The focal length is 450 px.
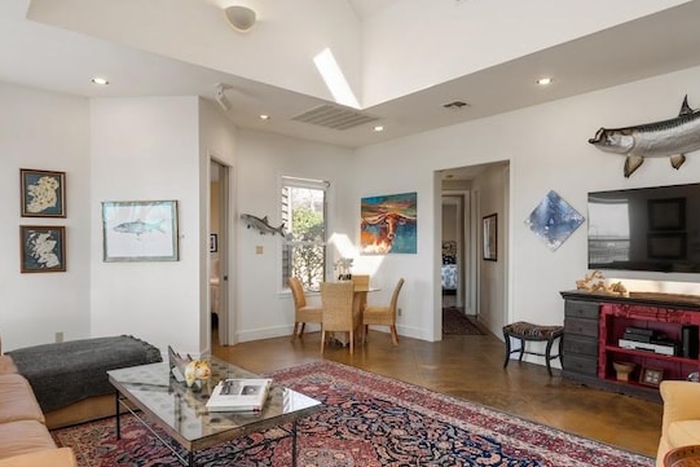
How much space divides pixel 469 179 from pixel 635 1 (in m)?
5.60

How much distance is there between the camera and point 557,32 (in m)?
3.42

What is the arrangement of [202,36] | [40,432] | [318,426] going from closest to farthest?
[40,432] < [318,426] < [202,36]

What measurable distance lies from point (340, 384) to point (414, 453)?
1.39 metres

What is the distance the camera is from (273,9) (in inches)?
170

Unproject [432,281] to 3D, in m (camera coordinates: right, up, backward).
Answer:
(1.09, -0.63, -6.07)

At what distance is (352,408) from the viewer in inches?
139

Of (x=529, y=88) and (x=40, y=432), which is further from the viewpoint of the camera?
(x=529, y=88)

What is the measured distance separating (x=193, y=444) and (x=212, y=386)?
73cm

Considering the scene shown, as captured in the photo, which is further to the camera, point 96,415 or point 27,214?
point 27,214

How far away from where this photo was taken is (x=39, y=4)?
2.98 meters

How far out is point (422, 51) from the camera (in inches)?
173

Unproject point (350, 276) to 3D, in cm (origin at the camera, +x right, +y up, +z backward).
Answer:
(-1, -59, -626)

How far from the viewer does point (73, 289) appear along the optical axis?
179 inches

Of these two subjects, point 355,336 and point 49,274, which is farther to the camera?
point 355,336

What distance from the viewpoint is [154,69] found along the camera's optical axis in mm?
3846

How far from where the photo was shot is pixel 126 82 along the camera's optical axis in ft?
13.7

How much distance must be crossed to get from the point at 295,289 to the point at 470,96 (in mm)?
3174

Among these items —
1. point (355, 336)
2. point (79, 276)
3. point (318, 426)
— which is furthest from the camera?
point (355, 336)

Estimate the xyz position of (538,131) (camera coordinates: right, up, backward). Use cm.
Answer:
(203, 110, -494)

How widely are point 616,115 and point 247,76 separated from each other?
3489 millimetres

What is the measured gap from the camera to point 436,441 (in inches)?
116

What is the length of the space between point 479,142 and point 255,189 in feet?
9.66
